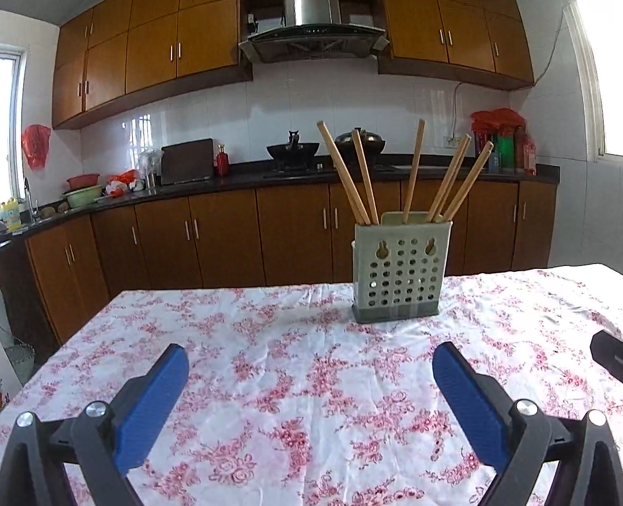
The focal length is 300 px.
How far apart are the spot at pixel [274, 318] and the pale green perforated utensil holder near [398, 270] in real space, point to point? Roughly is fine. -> 19 cm
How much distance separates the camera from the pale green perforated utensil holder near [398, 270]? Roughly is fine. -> 38 cm
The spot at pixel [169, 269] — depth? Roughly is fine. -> 162 cm
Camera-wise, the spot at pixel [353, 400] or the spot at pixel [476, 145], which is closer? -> the spot at pixel [353, 400]
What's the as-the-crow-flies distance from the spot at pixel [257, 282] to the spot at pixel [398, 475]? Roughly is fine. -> 151 cm
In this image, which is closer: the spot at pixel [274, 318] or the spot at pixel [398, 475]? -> the spot at pixel [398, 475]
